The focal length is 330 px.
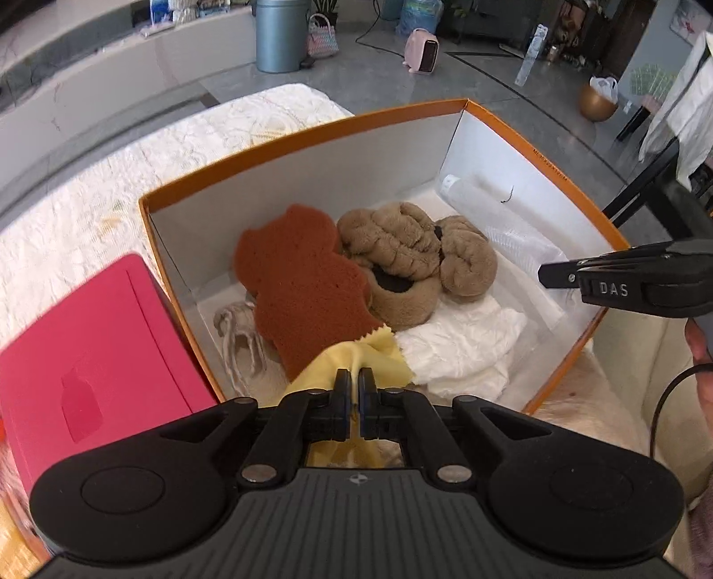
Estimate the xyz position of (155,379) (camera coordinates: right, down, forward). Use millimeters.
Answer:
(-78, 30, 108)

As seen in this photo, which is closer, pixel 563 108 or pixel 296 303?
pixel 296 303

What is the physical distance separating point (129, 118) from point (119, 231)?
4.126 feet

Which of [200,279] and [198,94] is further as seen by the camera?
[198,94]

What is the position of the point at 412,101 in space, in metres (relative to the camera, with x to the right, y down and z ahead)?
(0.225, -0.842, 1.213)

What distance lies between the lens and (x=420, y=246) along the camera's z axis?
0.23 m

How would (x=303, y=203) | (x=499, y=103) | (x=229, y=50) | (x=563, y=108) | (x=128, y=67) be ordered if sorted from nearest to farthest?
(x=303, y=203) → (x=128, y=67) → (x=229, y=50) → (x=499, y=103) → (x=563, y=108)

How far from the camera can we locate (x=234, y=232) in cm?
21.8

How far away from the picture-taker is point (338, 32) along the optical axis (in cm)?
161.0

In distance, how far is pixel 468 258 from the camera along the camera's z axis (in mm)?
234

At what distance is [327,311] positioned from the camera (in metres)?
0.19

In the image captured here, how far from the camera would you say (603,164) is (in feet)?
4.32

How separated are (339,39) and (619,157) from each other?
6.087 ft

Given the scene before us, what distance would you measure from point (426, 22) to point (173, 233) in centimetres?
238.7

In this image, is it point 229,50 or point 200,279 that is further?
point 229,50

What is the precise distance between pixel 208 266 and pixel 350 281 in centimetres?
10.8

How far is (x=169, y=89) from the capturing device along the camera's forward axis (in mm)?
1109

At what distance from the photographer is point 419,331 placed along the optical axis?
0.23 m

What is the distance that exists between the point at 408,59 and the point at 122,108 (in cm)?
141.3

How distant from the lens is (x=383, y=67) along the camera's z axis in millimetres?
1384

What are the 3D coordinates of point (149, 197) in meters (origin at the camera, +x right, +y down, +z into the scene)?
(-0.115, -0.057, 0.150)

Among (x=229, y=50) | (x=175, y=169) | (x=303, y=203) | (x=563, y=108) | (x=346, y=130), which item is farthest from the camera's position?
(x=563, y=108)

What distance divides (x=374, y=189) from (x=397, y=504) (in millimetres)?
271
